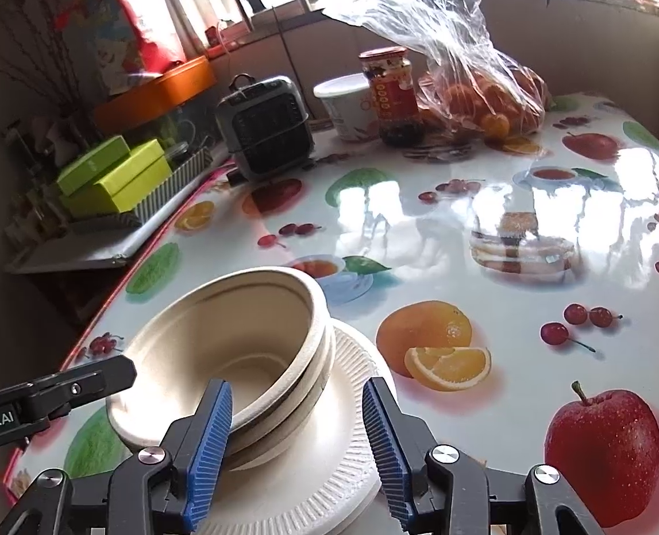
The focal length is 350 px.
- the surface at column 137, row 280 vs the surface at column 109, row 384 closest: The surface at column 109, row 384.
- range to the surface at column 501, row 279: 24.4 cm.
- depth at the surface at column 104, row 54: 56.8 cm.
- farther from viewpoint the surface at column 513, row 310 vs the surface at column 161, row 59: The surface at column 161, row 59.
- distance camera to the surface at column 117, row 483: 5.6 cm.
